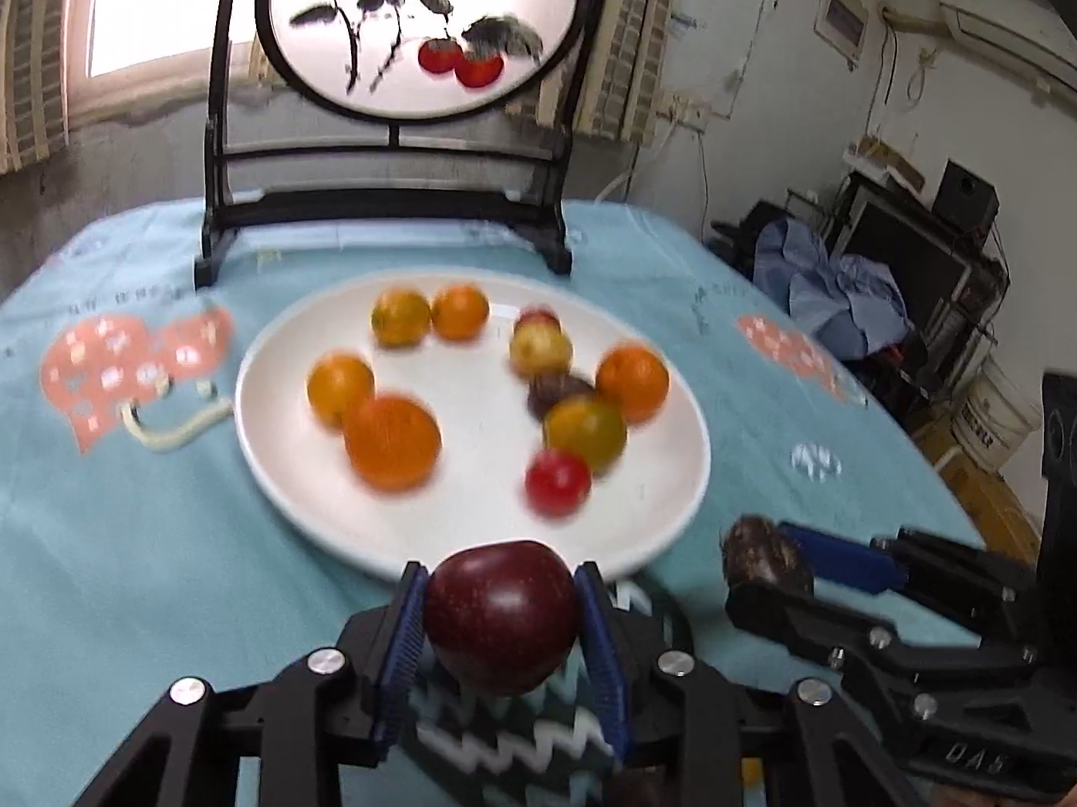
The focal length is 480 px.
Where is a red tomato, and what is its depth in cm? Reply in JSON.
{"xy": [557, 479], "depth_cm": 20.8}
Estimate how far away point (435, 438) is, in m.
0.210
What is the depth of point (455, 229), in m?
0.497
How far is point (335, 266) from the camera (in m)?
0.377
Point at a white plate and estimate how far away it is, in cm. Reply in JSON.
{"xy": [651, 493], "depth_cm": 23.7}
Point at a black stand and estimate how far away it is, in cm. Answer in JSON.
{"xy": [535, 215], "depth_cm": 46.8}
